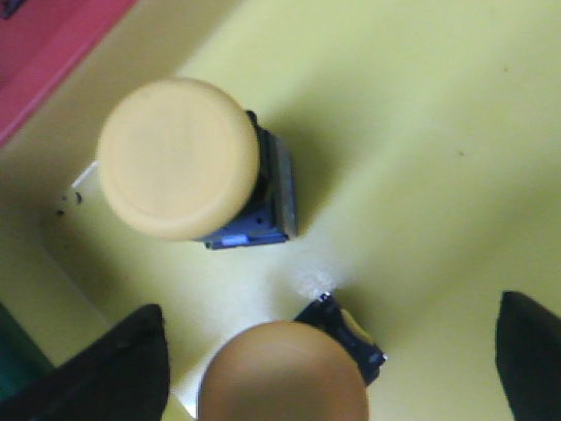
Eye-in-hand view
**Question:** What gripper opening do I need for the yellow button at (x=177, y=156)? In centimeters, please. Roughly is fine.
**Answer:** About 4 cm

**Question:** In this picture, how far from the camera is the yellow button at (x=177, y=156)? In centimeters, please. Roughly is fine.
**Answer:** About 11 cm

